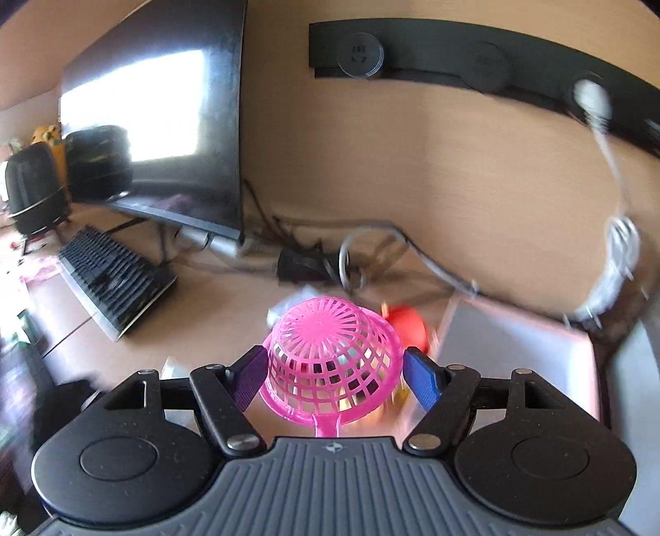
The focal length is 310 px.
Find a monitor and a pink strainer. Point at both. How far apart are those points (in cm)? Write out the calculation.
Monitor: at (149, 99), depth ~ 34.2 cm
Pink strainer: at (335, 358), depth ~ 11.9 cm
Gap in the image plane ~ 42.2 cm
Depth gap = 34.2 - 11.9 = 22.3 cm
Distance = sqrt(gap in the image plane**2 + depth gap**2) = sqrt(42.2**2 + 22.3**2) = 47.7 cm
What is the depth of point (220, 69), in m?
0.27
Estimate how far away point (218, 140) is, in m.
0.33
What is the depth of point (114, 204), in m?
0.52
